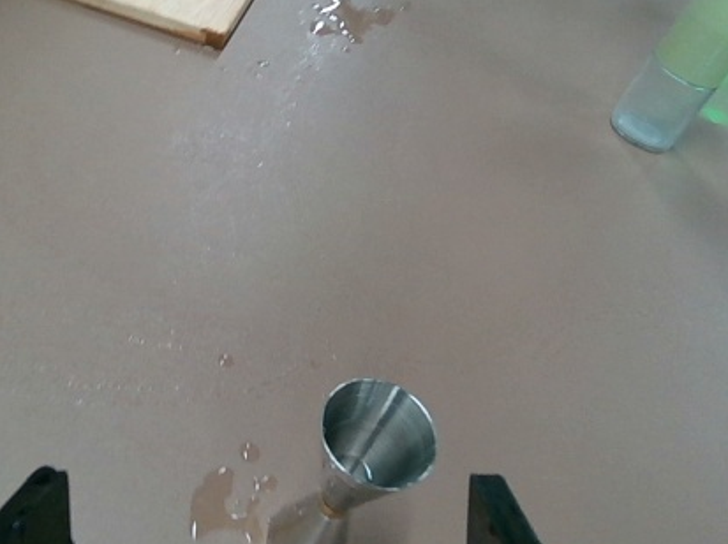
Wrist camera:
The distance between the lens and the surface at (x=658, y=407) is 49 cm.
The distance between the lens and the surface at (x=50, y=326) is 38 cm.
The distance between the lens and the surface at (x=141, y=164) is 49 cm.
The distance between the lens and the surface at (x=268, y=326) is 43 cm.
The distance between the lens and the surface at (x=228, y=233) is 47 cm.
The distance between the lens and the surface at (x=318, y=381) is 42 cm.
